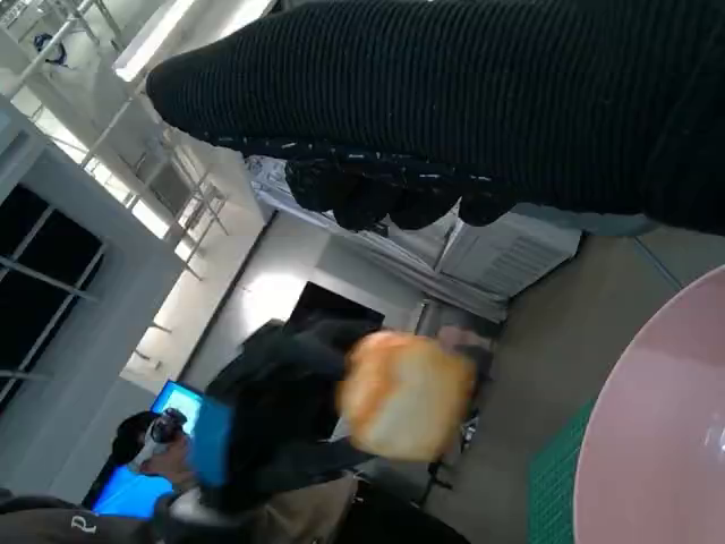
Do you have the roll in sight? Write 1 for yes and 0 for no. 1
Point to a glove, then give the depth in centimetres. 476,103, 7.7 cm
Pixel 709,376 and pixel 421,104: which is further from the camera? Pixel 709,376.
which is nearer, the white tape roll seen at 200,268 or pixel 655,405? Not in this picture.
